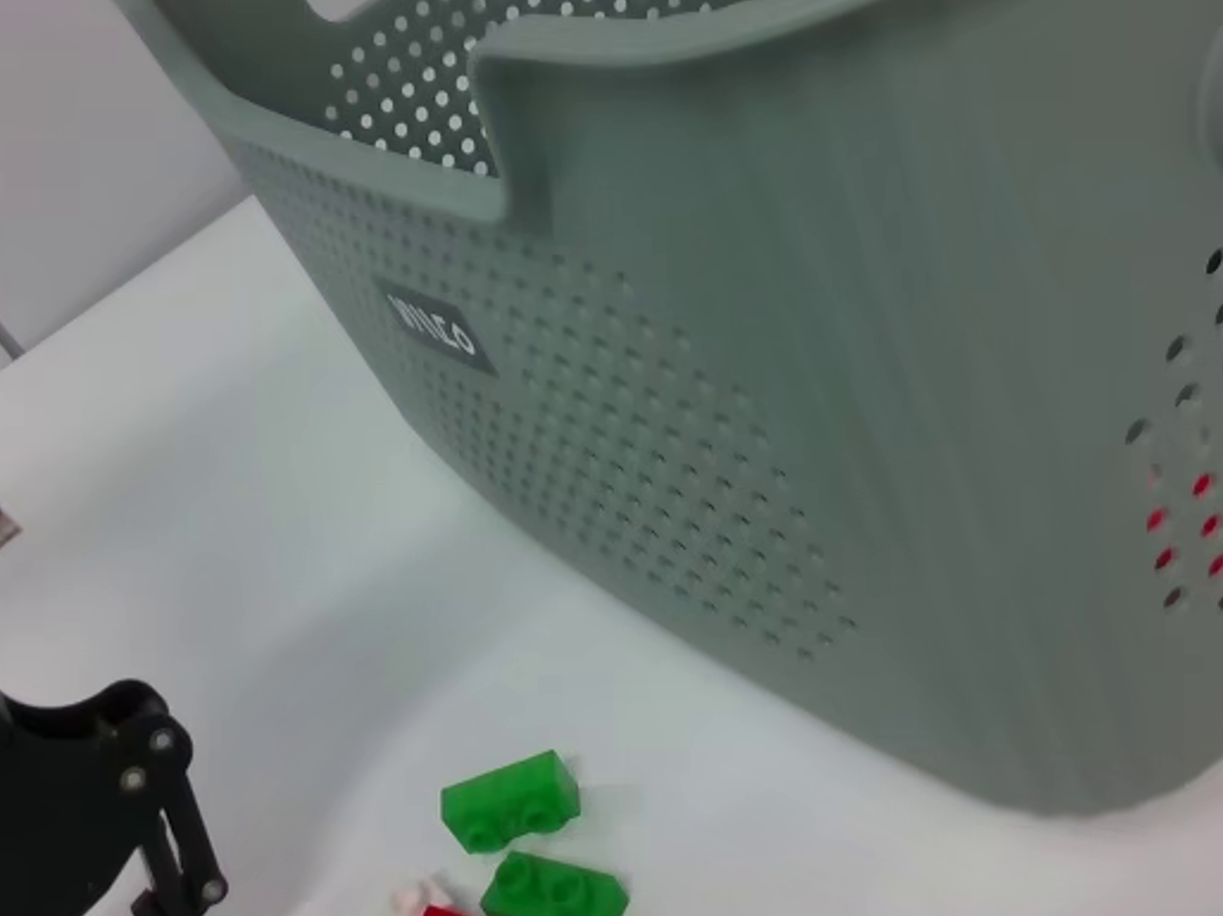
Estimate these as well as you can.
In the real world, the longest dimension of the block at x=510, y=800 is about 3 centimeters.
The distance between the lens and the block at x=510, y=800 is 36 centimeters.
